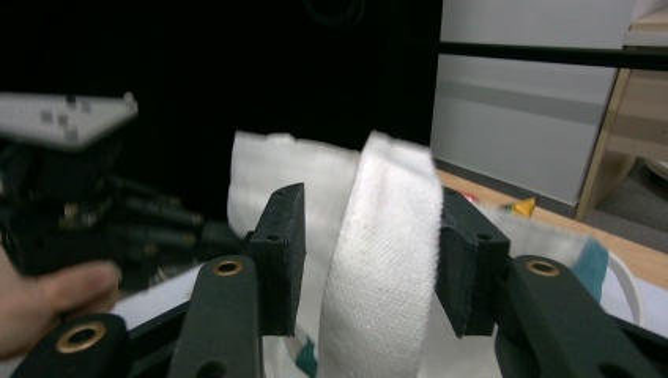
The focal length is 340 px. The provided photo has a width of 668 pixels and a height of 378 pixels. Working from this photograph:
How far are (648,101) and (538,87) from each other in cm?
32.8

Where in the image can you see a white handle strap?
(386, 260)

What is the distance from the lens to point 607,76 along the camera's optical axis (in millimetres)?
1131

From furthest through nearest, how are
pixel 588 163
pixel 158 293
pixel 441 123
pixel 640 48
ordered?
pixel 441 123 → pixel 588 163 → pixel 640 48 → pixel 158 293

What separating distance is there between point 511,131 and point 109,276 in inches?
61.73

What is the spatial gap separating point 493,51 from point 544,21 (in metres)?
0.316

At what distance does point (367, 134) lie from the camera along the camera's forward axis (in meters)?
1.626

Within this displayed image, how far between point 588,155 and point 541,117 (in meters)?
0.217

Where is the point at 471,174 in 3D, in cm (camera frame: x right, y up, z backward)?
(68.3, 7.3, -168.3)

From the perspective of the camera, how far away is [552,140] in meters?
1.341

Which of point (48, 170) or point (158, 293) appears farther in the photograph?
point (158, 293)

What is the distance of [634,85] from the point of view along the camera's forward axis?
43.61 inches

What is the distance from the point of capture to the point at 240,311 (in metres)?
0.060

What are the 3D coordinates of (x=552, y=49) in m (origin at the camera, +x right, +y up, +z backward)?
(0.613, 0.390, -0.951)

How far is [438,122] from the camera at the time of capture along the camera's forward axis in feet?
5.632

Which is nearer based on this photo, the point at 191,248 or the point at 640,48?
the point at 191,248

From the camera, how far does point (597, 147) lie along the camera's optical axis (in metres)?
1.239

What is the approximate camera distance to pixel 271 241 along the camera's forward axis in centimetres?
7.7
